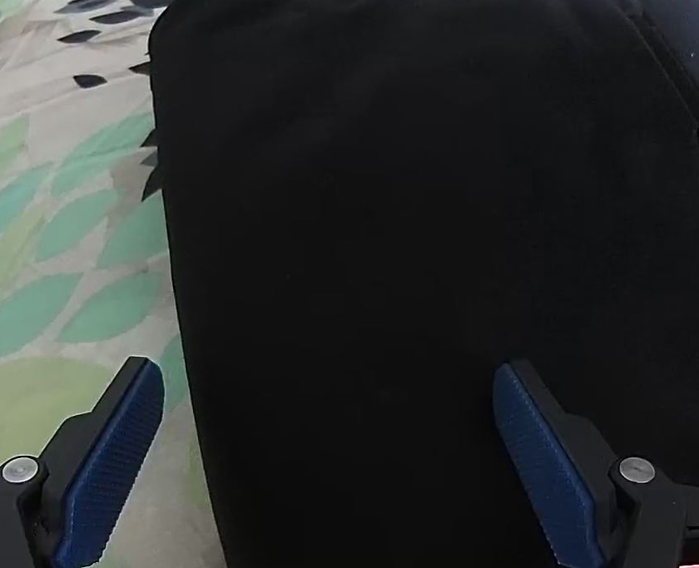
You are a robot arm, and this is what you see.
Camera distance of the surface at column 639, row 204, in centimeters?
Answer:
about 14.3 cm
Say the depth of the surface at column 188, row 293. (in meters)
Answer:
about 0.144 m
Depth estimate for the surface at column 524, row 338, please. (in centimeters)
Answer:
about 13.0 cm
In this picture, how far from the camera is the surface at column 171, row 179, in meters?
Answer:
about 0.161 m
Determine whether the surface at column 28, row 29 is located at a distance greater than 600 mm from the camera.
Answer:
no
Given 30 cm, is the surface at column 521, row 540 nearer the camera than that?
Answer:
yes
